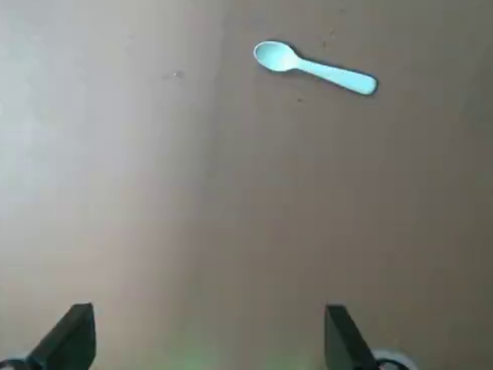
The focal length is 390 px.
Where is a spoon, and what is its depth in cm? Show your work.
Pixel: (316, 68)
Endpoints: (253, 50), (378, 83)
Span in pixels = √((378 − 253)² + (83 − 50)²) = 129 px
Actual span ≈ 15.9 cm
Depth = focal length × actual span ÷ span in pixels = 390 × 15.9 ÷ 129 = 48.1 cm
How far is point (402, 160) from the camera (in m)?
0.516
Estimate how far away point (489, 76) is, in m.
0.476
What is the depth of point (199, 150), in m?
0.520
